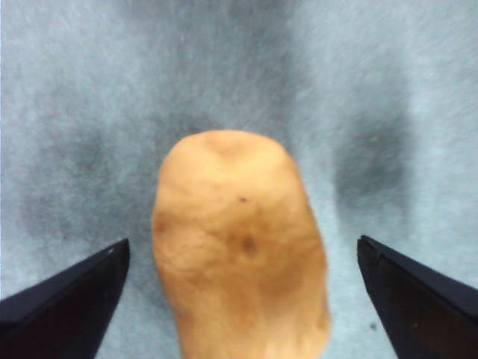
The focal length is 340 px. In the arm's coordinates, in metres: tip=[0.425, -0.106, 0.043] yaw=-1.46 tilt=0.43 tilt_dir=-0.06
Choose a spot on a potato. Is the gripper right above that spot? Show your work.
Potato: at (237, 250)
Where the gripper would land: (244, 248)
Offset right in the image ≈ -0.003 m
Offset up in the image ≈ 0.001 m
Image right, in the arm's axes = (cos(yaw), sin(yaw)) = (cos(-1.46), sin(-1.46)) = (0.111, -0.994)
Image up, in the arm's axes = (-sin(yaw), cos(yaw)) = (0.994, 0.111)
Move = offset right × image right + offset up × image up = -0.003 × (0.111, -0.994) + 0.001 × (0.994, 0.111) = (0.001, 0.003) m
New position = tip + move = (0.425, -0.106) + (0.001, 0.003) = (0.426, -0.103) m
Distance to move = √(0.001² + 0.003²) = 0.003 m
Lined up (within 0.02 m)? 0.003 < 0.02, so yes
